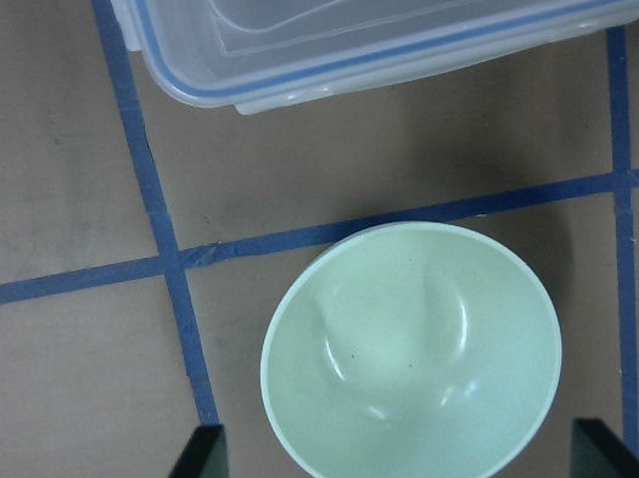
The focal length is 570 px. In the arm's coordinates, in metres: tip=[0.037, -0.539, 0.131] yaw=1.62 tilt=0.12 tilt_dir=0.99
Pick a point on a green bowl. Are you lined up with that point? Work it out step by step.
Green bowl: at (412, 356)
Where the gripper would land: (350, 293)
Gap right in the image ≈ 0.033 m
Gap up in the image ≈ -0.039 m
Image right, in the arm's axes = (cos(yaw), sin(yaw)) = (cos(1.62), sin(1.62)) = (-0.049, 0.999)
Image up, in the arm's axes = (-sin(yaw), cos(yaw)) = (-0.999, -0.049)
Move = gap right · image right + gap up · image up = 0.033 · (-0.049, 0.999) + (-0.039) · (-0.999, -0.049) = (0.037, 0.035) m
Target = tip + move = (0.037, -0.539) + (0.037, 0.035) = (0.074, -0.504) m
Length of the move = √(0.037² + 0.035²) = 0.051 m
Lined up (within 0.02 m)? 0.051 ≥ 0.02, so no
